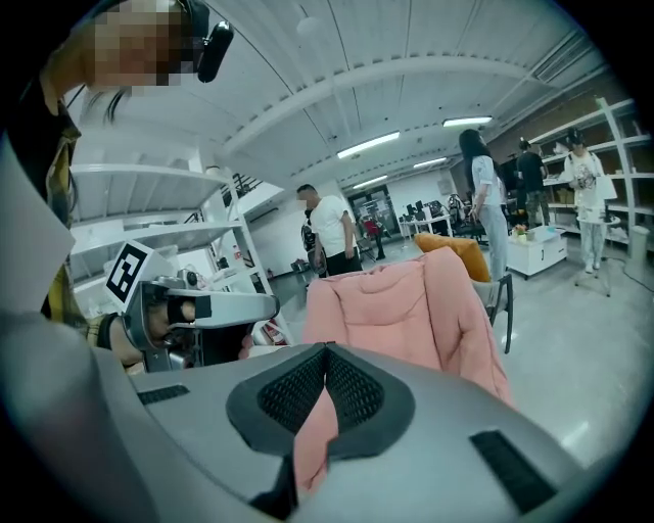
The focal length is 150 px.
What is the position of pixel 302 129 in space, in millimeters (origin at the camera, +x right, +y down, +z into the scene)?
(-386, -2169, 1977)

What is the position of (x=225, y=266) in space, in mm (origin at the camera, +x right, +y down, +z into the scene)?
(-972, 12, 1315)

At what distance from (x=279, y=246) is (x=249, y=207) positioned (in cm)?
156.5

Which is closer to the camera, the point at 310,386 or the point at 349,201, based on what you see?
the point at 310,386

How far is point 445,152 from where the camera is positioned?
371.1 centimetres

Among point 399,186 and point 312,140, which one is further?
point 399,186

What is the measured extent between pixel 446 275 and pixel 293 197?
4801mm

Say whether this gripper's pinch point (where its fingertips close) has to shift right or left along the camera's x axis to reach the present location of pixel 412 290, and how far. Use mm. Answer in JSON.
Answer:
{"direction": "right", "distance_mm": 330}

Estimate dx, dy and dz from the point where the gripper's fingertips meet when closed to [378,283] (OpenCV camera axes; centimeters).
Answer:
(21.0, 2.1, 48.2)

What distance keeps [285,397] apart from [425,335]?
0.59 metres

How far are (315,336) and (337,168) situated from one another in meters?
4.40

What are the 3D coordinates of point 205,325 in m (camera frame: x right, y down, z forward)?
(-0.104, 0.052, 0.107)

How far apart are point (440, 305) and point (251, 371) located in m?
0.58

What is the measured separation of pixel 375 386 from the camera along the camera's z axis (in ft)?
0.20

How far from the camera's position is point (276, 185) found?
3.21 meters

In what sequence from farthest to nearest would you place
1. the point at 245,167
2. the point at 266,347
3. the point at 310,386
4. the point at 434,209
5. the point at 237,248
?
1. the point at 434,209
2. the point at 245,167
3. the point at 266,347
4. the point at 237,248
5. the point at 310,386

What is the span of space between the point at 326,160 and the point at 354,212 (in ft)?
7.71

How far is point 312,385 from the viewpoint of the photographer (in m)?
0.09

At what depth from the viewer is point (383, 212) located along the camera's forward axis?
5.12 meters

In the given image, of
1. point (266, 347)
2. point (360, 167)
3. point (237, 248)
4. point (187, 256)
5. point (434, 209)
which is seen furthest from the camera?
point (360, 167)

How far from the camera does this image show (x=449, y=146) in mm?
3393

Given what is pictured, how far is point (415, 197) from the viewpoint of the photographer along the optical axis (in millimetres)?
4841

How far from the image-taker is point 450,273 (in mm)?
446

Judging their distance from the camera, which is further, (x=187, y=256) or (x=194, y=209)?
(x=187, y=256)

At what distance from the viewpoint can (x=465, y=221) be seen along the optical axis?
3179 millimetres

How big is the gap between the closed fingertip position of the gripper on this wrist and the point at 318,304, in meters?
0.55

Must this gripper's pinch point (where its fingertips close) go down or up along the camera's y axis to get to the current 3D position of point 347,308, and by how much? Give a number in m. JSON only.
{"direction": "down", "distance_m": 0.134}
